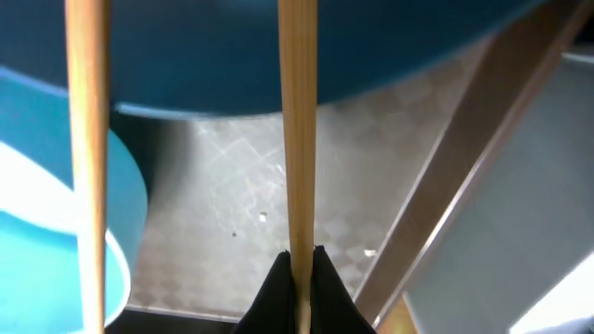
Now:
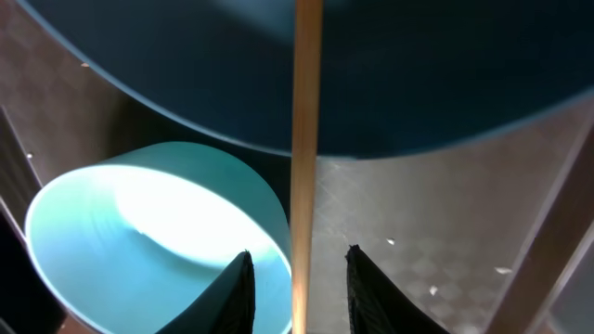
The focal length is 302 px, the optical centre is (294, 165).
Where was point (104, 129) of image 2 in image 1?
out of view
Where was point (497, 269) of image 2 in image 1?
[364, 251]
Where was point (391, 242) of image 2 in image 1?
[262, 217]
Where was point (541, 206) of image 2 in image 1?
[406, 193]
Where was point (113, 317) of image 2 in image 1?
out of view
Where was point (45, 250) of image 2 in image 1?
out of view
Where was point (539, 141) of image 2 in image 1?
[408, 128]
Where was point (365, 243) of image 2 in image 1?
[236, 217]
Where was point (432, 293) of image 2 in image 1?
hidden
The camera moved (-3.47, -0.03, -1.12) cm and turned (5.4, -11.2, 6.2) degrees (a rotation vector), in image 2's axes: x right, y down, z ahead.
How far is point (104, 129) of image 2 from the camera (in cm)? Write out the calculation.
Match in image 1: out of view, so can't triangulate
Depth: about 15.3 cm
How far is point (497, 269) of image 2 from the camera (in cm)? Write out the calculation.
Match in image 1: (364, 251)
Lens distortion: small
With the camera's turn undone = (364, 251) rotated by (-5.4, 11.2, -6.2) degrees = (445, 278)
Disparity in x = 445 - 497 = -52 px
Pixels from centre = 445 - 294 = 151 px
Depth = (focal length * move right - pixels from centre * move ahead) / disparity = (302 * (-3.47) - 151 * (-1.12)) / (-52) = (-1047.94 - (-169.12)) / (-52) = -878.82 / (-52) = 16.9 cm
